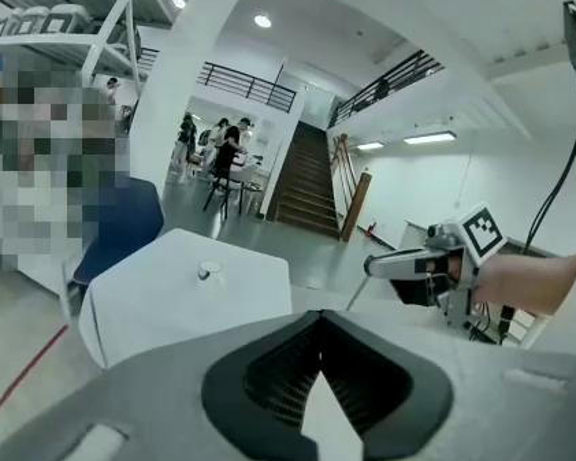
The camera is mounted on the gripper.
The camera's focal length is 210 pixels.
> camera to the point at column 300, row 64 distance pls
Round it.
Approx. 5.4 metres
> Give me the range from the camera to the point at column 456, row 40. Round it.
Approx. 1.0 metres
> Please determine how far apart the point at column 222, row 106 and the point at column 260, row 242 are. Round it.
Approx. 5.8 metres
> Could you figure out which of the point at column 222, row 106 and the point at column 450, row 92 is farther away?
The point at column 222, row 106
> What's the z-distance of the point at column 260, row 242 from the camera? Round it.
Approx. 2.6 metres
